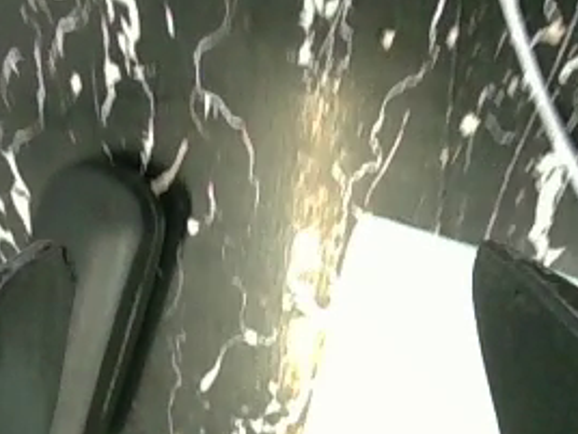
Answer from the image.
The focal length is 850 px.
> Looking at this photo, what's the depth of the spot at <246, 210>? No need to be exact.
Approximately 39 cm.
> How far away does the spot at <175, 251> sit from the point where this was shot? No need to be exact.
Approximately 40 cm.
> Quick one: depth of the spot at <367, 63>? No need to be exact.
Approximately 35 cm.
